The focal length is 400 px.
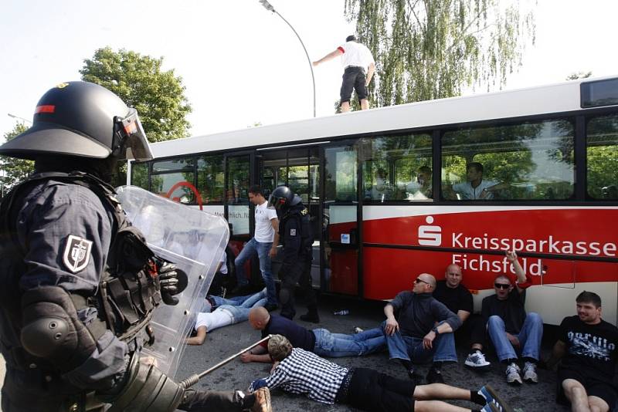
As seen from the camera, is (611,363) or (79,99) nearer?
(79,99)

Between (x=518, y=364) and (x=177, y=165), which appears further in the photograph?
(x=177, y=165)

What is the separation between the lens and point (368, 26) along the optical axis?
16.4 meters

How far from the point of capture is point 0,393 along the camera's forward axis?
1643 mm

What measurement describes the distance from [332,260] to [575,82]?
3.58 m

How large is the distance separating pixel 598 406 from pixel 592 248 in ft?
5.47

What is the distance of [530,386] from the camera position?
3.75 metres

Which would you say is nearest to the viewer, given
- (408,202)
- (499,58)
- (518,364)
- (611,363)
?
(611,363)

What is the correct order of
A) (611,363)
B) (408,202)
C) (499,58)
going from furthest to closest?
1. (499,58)
2. (408,202)
3. (611,363)

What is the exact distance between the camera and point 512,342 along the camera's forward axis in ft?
13.6

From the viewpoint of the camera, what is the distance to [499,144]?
15.2 feet

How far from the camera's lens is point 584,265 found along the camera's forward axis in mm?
4148

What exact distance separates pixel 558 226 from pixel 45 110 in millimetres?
4601

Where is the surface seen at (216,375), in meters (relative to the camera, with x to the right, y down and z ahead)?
(-0.92, 1.68, 4.00)

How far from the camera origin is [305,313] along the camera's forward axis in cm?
608

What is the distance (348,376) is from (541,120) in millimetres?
3385

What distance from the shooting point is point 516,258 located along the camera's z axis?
4.36 m

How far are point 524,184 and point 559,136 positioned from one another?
2.00 feet

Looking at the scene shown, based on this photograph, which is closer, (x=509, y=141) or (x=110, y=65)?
(x=509, y=141)

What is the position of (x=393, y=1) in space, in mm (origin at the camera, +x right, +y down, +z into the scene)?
(3359, -8143, 16016)

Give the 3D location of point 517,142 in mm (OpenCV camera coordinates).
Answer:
(2345, -718, 4543)

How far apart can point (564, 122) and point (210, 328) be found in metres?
4.77

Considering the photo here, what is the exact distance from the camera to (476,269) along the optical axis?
4688 millimetres
